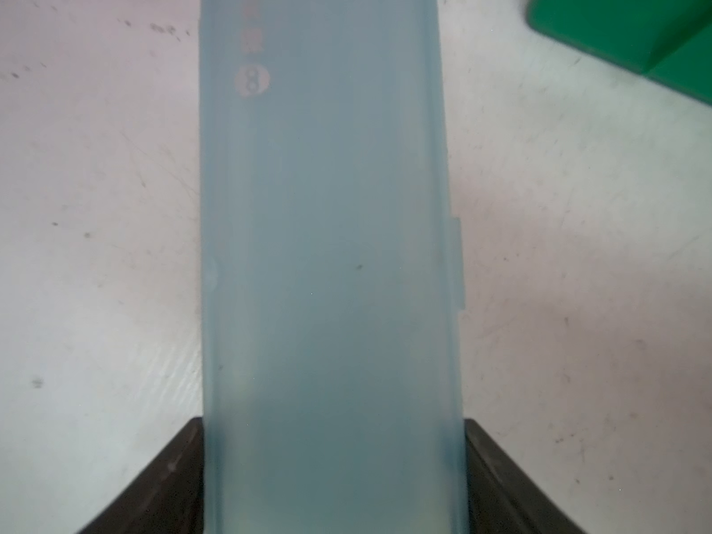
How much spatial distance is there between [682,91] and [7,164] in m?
0.280

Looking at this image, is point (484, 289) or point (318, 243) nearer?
point (318, 243)

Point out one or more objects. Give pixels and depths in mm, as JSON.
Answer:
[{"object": "blue pencil case", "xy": [328, 231], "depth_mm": 102}]

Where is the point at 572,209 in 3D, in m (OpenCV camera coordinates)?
(0.087, -0.022, 0.125)

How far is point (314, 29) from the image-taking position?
0.108 meters

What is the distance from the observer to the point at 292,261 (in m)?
0.101

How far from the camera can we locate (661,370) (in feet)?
0.399

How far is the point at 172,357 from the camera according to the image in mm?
115

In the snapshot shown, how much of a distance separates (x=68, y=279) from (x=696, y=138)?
0.859 ft

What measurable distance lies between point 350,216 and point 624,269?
0.112m

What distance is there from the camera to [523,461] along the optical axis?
0.386ft

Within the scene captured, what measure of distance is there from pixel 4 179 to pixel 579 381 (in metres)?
0.247

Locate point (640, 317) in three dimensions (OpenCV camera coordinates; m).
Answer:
(0.111, 0.019, 0.123)

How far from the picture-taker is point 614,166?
12.7 centimetres

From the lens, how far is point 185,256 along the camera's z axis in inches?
4.65

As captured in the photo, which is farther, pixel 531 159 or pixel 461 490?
pixel 531 159

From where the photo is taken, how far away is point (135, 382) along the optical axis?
0.373 feet
